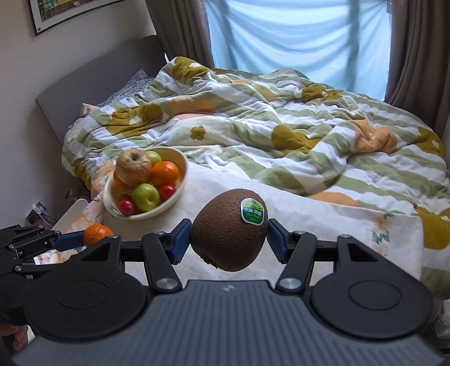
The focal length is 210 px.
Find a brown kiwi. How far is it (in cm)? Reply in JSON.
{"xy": [228, 243], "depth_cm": 11.1}
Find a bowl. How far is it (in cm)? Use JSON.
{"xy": [171, 154], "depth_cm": 44.7}
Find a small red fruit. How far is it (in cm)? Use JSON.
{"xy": [125, 206], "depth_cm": 32.5}
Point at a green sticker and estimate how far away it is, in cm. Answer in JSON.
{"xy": [252, 210], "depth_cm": 12.1}
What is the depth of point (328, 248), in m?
0.083
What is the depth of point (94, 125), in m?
0.891
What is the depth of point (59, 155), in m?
0.993
